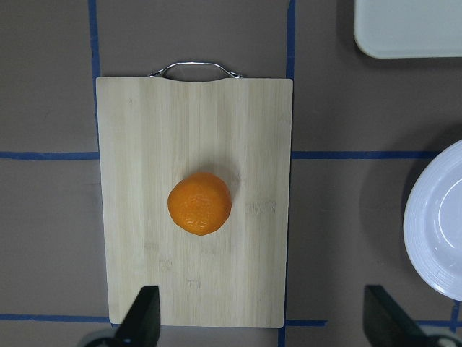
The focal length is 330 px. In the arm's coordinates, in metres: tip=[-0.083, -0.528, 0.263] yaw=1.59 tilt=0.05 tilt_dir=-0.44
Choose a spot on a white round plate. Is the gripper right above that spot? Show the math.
White round plate: at (432, 227)
Spot straight below the gripper: (248, 186)
Error right in the image ≈ 0.229 m
Error up in the image ≈ -0.055 m
Image right, in the arm's axes = (cos(yaw), sin(yaw)) = (cos(1.59), sin(1.59)) = (-0.019, 1.000)
Image up, in the arm's axes = (-sin(yaw), cos(yaw)) = (-1.000, -0.019)
Move = error right × image right + error up × image up = 0.229 × (-0.019, 1.000) + (-0.055) × (-1.000, -0.019) = (0.051, 0.230) m
New position = tip + move = (-0.083, -0.528) + (0.051, 0.230) = (-0.032, -0.298) m
Distance to move = √(0.051² + 0.230²) = 0.236 m
Lined up (within 0.02 m)? 0.236 ≥ 0.02, so no
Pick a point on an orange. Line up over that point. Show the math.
Orange: at (199, 200)
Spot straight below the gripper: (248, 186)
Error right in the image ≈ -0.055 m
Error up in the image ≈ -0.002 m
Image right, in the arm's axes = (cos(yaw), sin(yaw)) = (cos(1.59), sin(1.59)) = (-0.019, 1.000)
Image up, in the arm's axes = (-sin(yaw), cos(yaw)) = (-1.000, -0.019)
Move = error right × image right + error up × image up = -0.055 × (-0.019, 1.000) + (-0.002) × (-1.000, -0.019) = (0.003, -0.055) m
New position = tip + move = (-0.083, -0.528) + (0.003, -0.055) = (-0.080, -0.583) m
Distance to move = √(0.003² + (-0.055)²) = 0.055 m
Already lined up (within 0.02 m)? 0.055 ≥ 0.02, so no
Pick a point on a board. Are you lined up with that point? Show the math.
Board: at (166, 130)
Spot straight below the gripper: (248, 186)
Error right in the image ≈ -0.102 m
Error up in the image ≈ 0.073 m
Image right, in the arm's axes = (cos(yaw), sin(yaw)) = (cos(1.59), sin(1.59)) = (-0.019, 1.000)
Image up, in the arm's axes = (-sin(yaw), cos(yaw)) = (-1.000, -0.019)
Move = error right × image right + error up × image up = -0.102 × (-0.019, 1.000) + 0.073 × (-1.000, -0.019) = (-0.071, -0.103) m
New position = tip + move = (-0.083, -0.528) + (-0.071, -0.103) = (-0.154, -0.631) m
Distance to move = √((-0.071)² + (-0.103)²) = 0.125 m
Lined up (within 0.02 m)? 0.125 ≥ 0.02, so no
